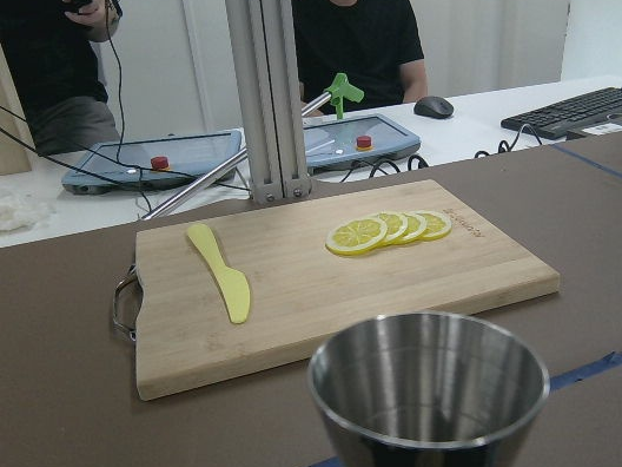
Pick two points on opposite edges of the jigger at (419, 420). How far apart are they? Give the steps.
Actual size ~ 4.0 cm
Endpoints: (323, 420), (531, 420)
Size in pixels = 531 - 323 = 208 px
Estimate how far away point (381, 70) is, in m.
1.715
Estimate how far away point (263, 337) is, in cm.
38.9
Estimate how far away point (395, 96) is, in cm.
175.6
